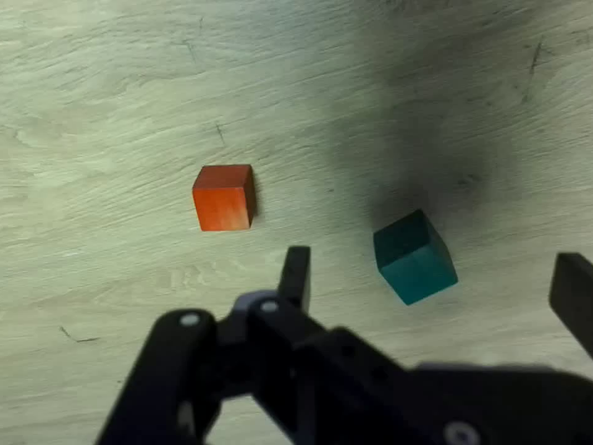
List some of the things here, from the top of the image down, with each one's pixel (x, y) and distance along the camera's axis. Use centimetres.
- orange cube: [224, 198], 33.9 cm
- teal cube: [411, 256], 35.4 cm

